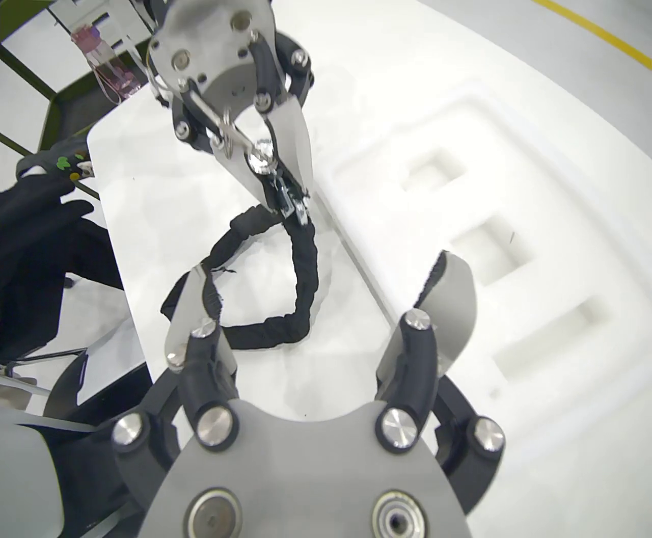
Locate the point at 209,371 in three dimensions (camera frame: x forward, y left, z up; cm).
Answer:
(7.2, 3.2, -3.3)

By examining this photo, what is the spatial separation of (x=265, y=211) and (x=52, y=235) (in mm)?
538

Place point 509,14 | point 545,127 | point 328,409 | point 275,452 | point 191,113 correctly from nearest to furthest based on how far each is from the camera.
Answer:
1. point 275,452
2. point 191,113
3. point 328,409
4. point 545,127
5. point 509,14

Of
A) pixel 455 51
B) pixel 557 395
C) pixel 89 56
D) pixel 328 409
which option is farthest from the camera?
pixel 89 56

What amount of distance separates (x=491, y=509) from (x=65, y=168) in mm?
984

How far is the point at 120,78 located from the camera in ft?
2.373

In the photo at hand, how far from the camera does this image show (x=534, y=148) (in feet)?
0.738

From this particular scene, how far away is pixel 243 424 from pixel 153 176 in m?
0.420

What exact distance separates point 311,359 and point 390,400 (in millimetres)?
197

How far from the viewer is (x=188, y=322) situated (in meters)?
0.089

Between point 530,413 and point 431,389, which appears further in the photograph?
point 530,413

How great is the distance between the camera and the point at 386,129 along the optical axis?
0.256 m

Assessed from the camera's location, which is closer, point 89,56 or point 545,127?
point 545,127

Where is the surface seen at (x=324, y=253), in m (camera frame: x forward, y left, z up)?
(0.275, -0.009, 0.008)

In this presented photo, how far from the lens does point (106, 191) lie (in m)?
0.382

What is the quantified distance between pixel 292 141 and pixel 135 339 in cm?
62.8

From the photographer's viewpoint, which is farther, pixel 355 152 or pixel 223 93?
pixel 355 152

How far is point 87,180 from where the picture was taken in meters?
0.791

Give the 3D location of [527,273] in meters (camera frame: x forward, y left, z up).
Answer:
(0.196, -0.182, -0.010)

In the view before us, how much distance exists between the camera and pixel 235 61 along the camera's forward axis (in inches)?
5.10

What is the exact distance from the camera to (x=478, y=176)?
0.751 ft

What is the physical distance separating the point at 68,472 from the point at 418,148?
83.9cm

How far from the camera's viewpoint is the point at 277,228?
0.296 m
